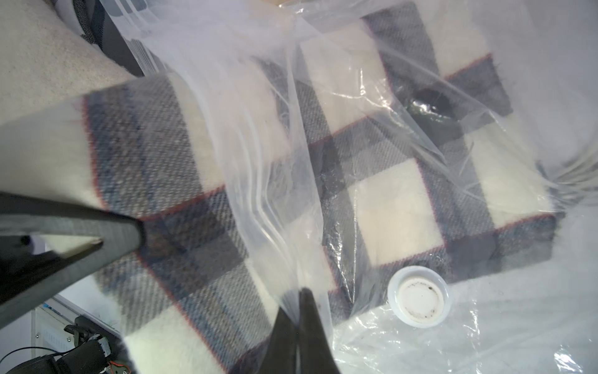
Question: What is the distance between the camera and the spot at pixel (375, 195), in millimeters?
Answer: 208 mm.

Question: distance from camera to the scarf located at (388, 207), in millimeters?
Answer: Estimated at 207 mm.

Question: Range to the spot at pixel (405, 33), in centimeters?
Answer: 19.1 cm from the camera.

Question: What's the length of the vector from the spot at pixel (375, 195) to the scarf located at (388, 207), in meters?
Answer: About 0.017 m.

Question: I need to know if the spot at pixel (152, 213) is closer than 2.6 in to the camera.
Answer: no

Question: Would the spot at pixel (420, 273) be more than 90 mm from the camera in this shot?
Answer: yes

